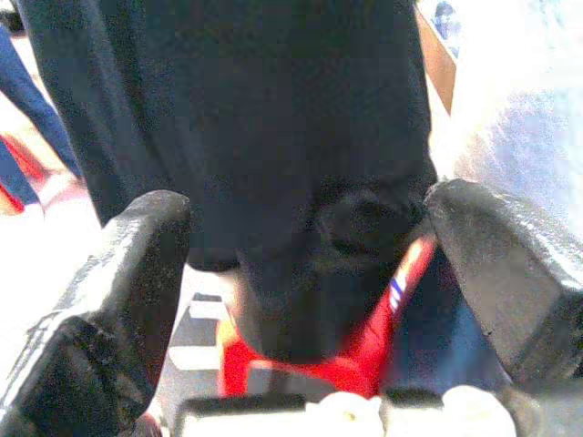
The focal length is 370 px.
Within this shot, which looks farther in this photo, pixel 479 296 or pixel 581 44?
pixel 581 44

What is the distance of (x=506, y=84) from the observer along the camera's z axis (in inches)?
7.32

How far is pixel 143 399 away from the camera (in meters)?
0.067

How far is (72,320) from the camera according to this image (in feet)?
0.174

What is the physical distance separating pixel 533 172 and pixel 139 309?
180mm

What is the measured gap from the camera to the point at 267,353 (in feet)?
1.528

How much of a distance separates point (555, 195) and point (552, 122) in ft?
0.102

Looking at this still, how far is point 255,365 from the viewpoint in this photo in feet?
1.739

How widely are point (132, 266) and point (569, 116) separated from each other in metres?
0.165

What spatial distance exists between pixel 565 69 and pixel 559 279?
12.6 cm

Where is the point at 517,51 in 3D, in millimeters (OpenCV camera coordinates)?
(107, -76, 173)

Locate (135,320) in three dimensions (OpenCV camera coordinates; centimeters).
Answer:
(-2.7, 1.9, 6.2)

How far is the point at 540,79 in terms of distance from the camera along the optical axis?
15.7cm

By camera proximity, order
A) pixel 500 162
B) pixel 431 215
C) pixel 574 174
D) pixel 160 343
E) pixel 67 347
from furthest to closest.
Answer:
pixel 500 162, pixel 574 174, pixel 431 215, pixel 160 343, pixel 67 347

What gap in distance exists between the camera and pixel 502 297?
7.2cm

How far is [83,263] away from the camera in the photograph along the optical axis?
0.062 m

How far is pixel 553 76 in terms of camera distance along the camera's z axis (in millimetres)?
150

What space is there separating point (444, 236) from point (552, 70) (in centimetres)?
10.8

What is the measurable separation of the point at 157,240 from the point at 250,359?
50.3 centimetres

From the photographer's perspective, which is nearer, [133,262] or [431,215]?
[133,262]

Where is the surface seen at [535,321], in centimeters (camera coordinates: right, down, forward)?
(4.2, 1.9, 6.3)

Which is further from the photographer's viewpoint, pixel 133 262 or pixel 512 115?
pixel 512 115

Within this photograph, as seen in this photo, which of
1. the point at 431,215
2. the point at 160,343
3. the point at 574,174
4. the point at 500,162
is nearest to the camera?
the point at 160,343
